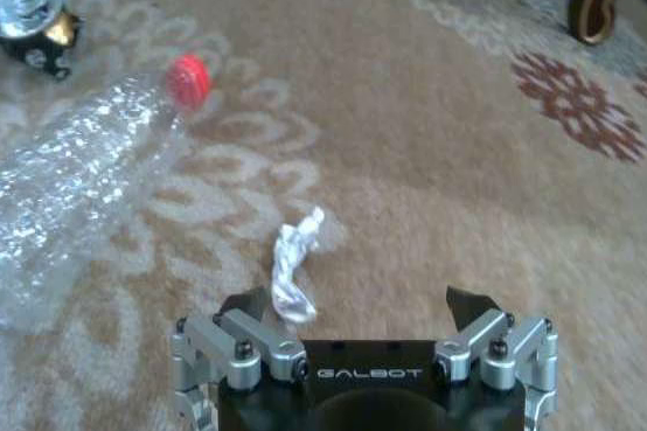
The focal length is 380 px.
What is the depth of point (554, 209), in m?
0.392
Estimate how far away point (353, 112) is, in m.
0.401
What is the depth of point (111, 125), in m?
0.235
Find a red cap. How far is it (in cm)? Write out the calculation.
Location: (189, 82)
Edges: (169, 92), (208, 73)
Span in the image = √((208 - 169)² + (92 - 73)²) = 43 px
Real span ≈ 3.3 cm
Distance = focal length · real span / span in the image = 380 · 3.3 / 43 = 29.2 cm
